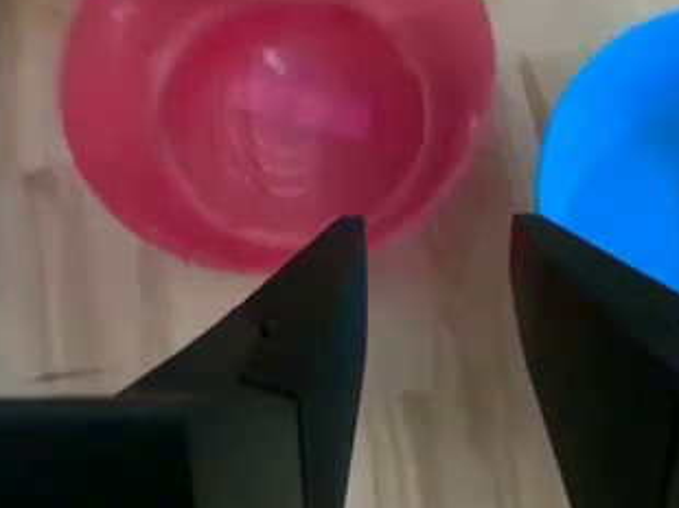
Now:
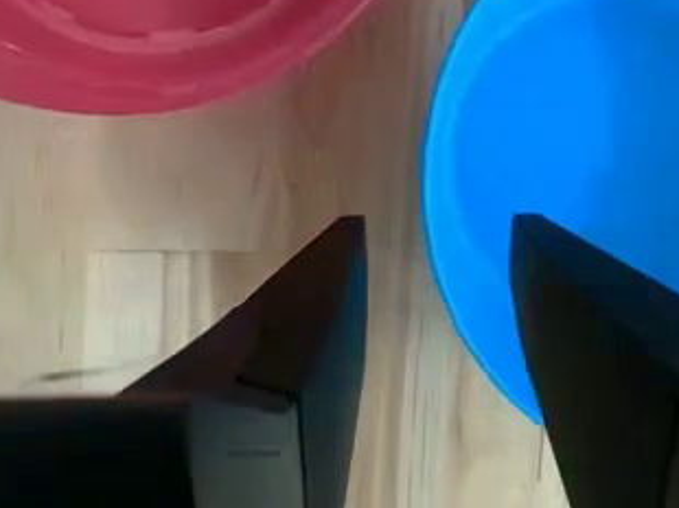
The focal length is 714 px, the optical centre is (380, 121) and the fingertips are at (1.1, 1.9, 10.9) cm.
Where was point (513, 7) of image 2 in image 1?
[580, 142]
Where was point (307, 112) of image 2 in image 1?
[447, 263]
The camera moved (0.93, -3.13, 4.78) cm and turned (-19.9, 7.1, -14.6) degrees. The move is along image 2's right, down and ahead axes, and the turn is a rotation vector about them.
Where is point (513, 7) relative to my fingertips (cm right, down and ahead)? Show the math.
In image 1: (580, 142)
Lens distortion: small
With the camera's turn undone = (580, 142) rotated by (19.9, -7.1, 14.6) degrees = (514, -68)
Disparity in y = -68 - 7 = -75 px
Pixels from centre = -68 - 121 = -189 px
Depth = (focal length * move down - pixels from centre * move ahead) / disparity = (714 * (-3.13) - (-189) * 4.78) / (-75) = (-2234.82 - (-903.42)) / (-75) = -1331.4 / (-75) = 17.8 cm
Right of the camera = (x - centre x) * depth / focal length = (513 - 380) * 17.8 / 714 = 3.3 cm
Down from the camera = (y - centre y) * depth / focal length = (7 - 121) * 17.8 / 714 = -2.8 cm
Offset = (right, down, depth) - fingertips = (3.3, -2.8, 17.8) - (1.1, 1.9, 10.9) = (2.2, -4.7, 6.9) cm
If I closed now, would that point be between the fingertips? no
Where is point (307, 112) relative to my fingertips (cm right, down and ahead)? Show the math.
In image 1: (447, 263)
Lens distortion: small
With the camera's turn undone = (447, 263) rotated by (19.9, -7.1, 14.6) degrees = (352, 16)
Disparity in y = 16 - 112 = -96 px
Pixels from centre = 16 - 121 = -105 px
Depth = (focal length * move down - pixels from centre * move ahead) / disparity = (714 * (-3.13) - (-105) * 4.78) / (-96) = (-2234.82 - (-501.9)) / (-96) = -1732.92 / (-96) = 18.1 cm
Right of the camera = (x - centre x) * depth / focal length = (307 - 380) * 18.1 / 714 = -1.9 cm
Down from the camera = (y - centre y) * depth / focal length = (112 - 121) * 18.1 / 714 = -0.2 cm
Offset = (right, down, depth) - fingertips = (-1.9, -0.2, 18.1) - (1.1, 1.9, 10.9) = (-3.0, -2.1, 7.2) cm
If I closed now, would that point be between the fingertips? no
